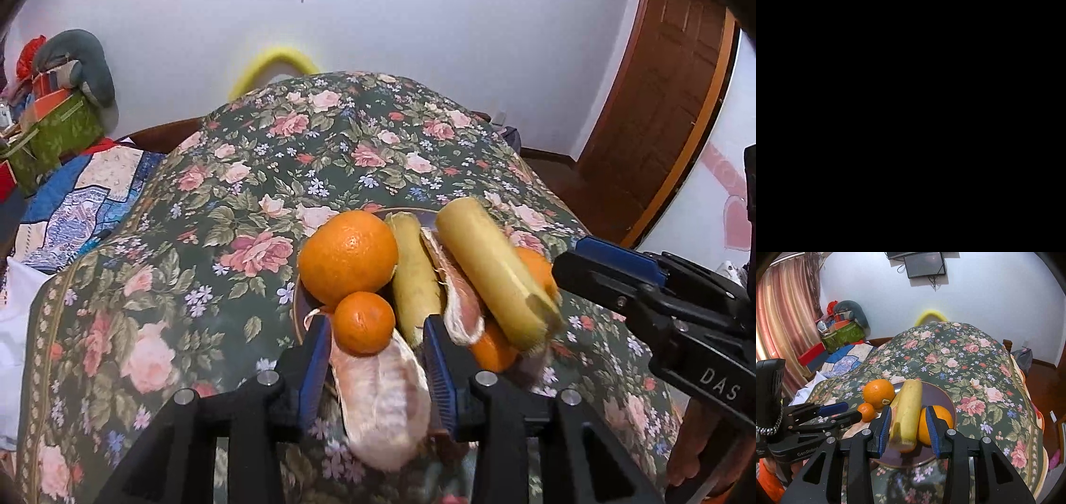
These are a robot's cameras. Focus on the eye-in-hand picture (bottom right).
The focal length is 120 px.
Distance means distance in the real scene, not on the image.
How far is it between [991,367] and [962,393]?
6.48 inches

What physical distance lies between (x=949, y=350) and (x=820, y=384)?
0.52 m

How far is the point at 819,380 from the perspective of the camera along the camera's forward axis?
24.47 inches

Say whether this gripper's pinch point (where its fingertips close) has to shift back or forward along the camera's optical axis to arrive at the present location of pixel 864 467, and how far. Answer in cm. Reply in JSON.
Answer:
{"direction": "back", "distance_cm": 8.0}

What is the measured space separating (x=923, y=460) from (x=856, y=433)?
0.12 meters

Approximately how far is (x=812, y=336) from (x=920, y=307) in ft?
4.88

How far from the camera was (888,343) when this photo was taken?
0.61m

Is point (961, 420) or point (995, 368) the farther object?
point (995, 368)

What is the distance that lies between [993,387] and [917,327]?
47.6 cm

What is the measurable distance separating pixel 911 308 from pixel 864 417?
4.476 ft

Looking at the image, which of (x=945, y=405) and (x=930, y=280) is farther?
(x=930, y=280)

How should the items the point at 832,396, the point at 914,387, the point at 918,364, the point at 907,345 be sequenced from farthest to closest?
the point at 907,345 → the point at 918,364 → the point at 832,396 → the point at 914,387

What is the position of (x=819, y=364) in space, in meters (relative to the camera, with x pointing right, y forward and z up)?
(-0.808, 0.887, 0.155)

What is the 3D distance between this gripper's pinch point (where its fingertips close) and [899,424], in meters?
0.02

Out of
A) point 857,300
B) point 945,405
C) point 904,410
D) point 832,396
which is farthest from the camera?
point 857,300

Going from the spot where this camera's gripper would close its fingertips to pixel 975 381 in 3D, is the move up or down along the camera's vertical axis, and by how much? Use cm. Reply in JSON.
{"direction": "up", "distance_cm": 3.4}

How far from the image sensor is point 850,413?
0.490 ft

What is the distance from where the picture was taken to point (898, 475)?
143mm

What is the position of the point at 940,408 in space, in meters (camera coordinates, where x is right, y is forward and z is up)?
(0.049, 0.172, -0.041)

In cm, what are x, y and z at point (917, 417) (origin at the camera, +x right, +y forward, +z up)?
(1.3, 15.5, -4.8)

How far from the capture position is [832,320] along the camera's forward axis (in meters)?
1.30

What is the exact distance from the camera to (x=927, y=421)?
104 millimetres

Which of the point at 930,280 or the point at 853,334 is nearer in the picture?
the point at 930,280

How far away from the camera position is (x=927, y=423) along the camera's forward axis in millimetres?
102

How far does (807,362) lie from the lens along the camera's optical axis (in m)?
0.78

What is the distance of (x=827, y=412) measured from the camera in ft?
0.51

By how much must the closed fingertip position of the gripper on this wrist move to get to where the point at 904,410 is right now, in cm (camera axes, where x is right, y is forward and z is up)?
(-0.5, 2.5, -0.2)
